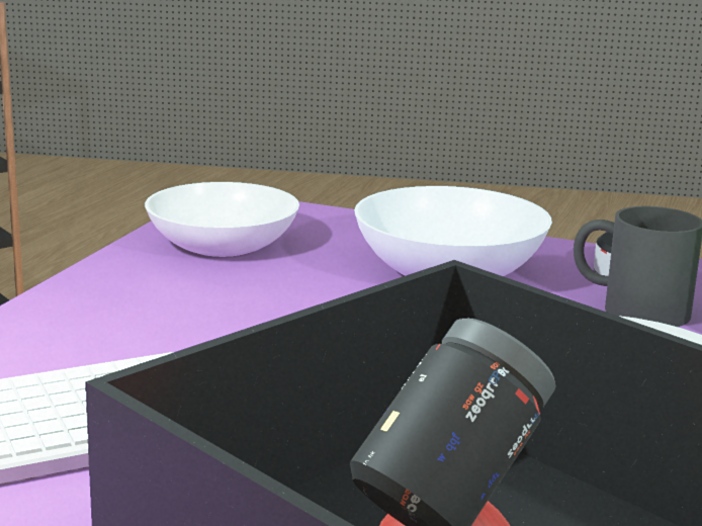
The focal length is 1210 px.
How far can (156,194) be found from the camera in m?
1.22

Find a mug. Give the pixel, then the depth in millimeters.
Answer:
(647, 263), 1031 millimeters

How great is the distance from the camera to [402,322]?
80.5cm

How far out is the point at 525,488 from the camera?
30.74 inches

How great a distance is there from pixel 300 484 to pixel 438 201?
511mm

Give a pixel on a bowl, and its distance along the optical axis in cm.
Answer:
[222,212], 126.4 cm

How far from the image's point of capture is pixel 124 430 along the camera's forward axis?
0.62 meters

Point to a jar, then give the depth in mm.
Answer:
[453,431], 555 mm

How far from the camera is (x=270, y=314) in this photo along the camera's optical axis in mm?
1051

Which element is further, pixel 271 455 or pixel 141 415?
pixel 271 455

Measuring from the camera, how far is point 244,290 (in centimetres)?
110.1

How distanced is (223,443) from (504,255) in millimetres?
433

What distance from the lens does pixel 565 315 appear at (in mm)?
771

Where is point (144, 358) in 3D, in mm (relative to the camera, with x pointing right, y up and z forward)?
(-157, -72, 915)

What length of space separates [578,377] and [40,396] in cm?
37.3

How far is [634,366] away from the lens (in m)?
0.74

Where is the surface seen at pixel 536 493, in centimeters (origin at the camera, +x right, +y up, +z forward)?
(11.9, -14.7, 77.5)

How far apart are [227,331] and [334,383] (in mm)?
258
